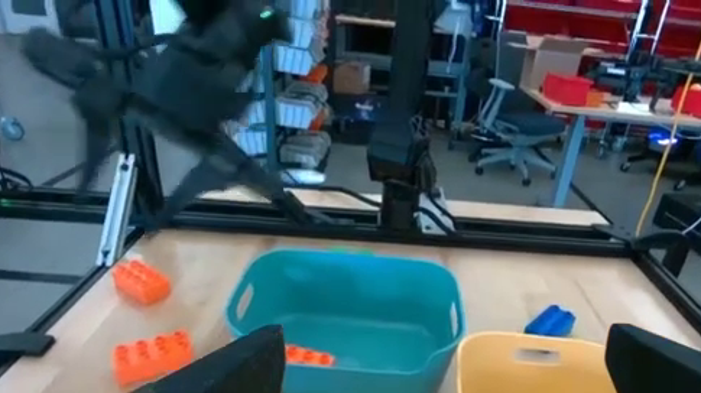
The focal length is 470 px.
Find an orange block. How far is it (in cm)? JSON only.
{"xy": [143, 283], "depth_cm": 50.4}
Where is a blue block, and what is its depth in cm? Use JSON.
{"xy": [554, 322], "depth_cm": 50.6}
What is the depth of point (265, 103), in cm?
250.3
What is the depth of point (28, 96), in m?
3.526
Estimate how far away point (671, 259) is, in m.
0.703
